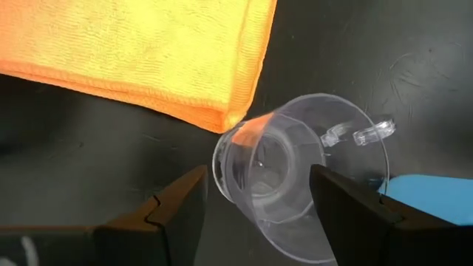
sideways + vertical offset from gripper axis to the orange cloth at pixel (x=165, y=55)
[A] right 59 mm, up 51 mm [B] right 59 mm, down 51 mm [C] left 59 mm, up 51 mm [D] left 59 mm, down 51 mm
[C] left 59 mm, up 51 mm
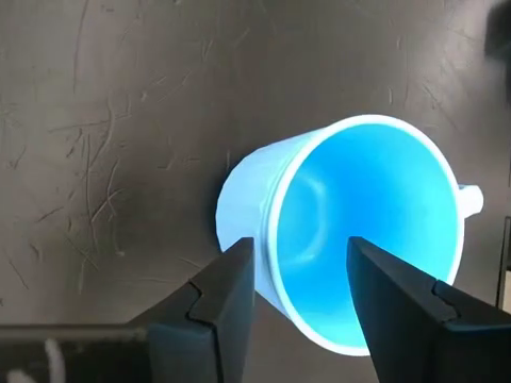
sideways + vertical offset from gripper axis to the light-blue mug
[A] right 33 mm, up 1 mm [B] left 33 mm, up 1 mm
[A] right 33 mm, up 1 mm
